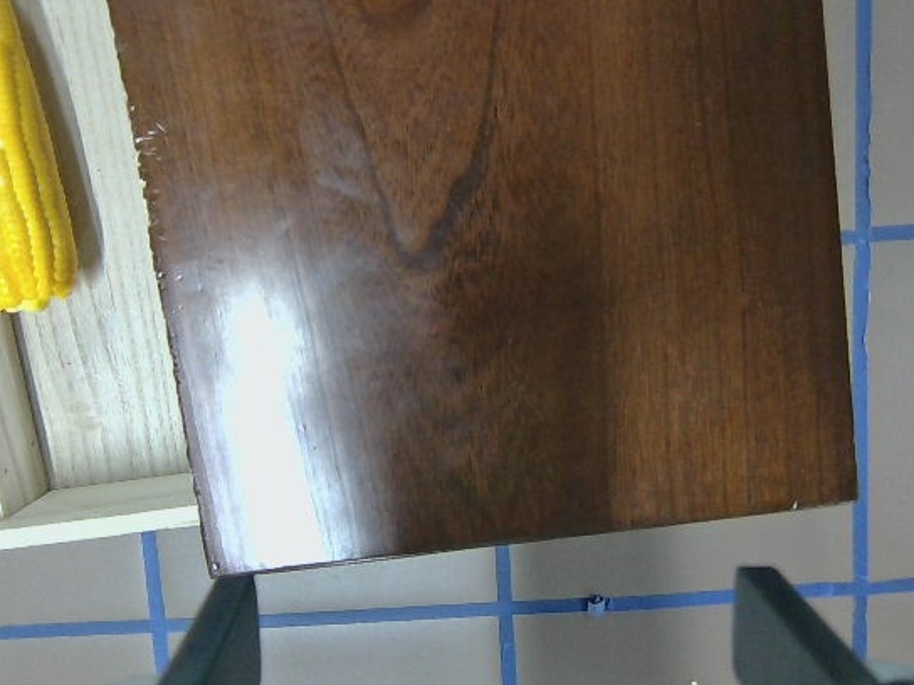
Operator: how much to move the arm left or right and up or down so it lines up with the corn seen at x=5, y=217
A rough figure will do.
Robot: 199 mm to the left and 77 mm up.
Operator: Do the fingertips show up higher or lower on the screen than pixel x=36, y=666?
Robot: Higher.
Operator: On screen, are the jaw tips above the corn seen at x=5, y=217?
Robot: No.
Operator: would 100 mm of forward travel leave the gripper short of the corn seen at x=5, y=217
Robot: Yes.
